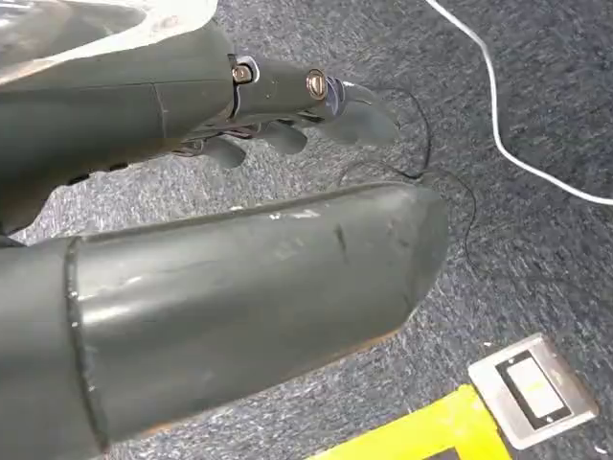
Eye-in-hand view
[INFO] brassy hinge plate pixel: brassy hinge plate not visible
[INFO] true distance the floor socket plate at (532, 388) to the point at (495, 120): 40.7 centimeters
